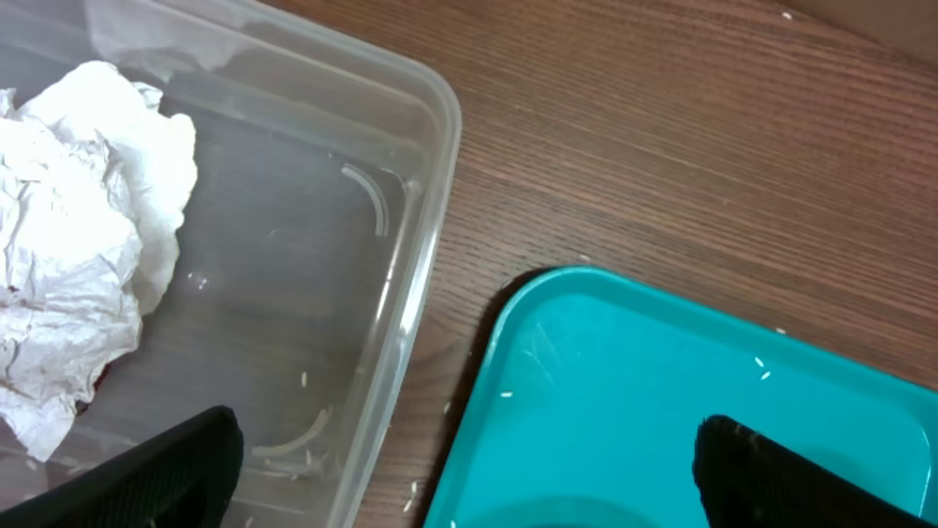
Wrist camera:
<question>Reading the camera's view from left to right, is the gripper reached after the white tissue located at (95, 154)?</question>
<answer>yes</answer>
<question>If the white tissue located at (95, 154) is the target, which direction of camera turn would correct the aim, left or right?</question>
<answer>left</answer>
